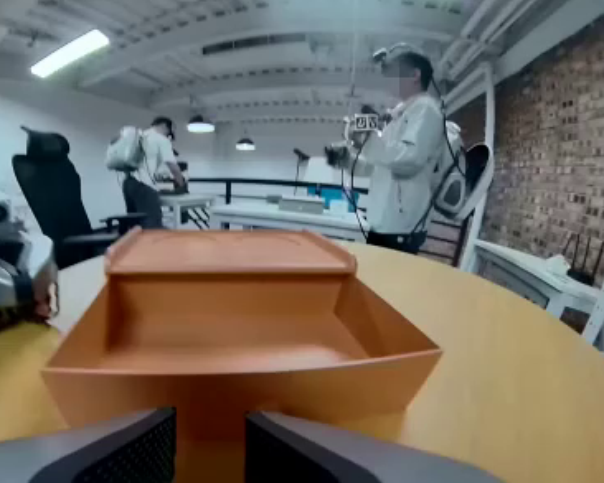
How far from the camera would you say the lid at (225,254) is?
[1] 4.6 inches
[2] 9.4 inches
=> 2
What's the depth of the surface at (53,187) in this frame?
[1] 18.9 inches
[2] 58.6 inches
[3] 33.2 inches
=> 3
Find the real distance, not the image one, between the surface at (281,239) and the lid at (225,254).
[1] 1.6 inches
[2] 3.6 inches
[3] 0.8 inches
=> 2
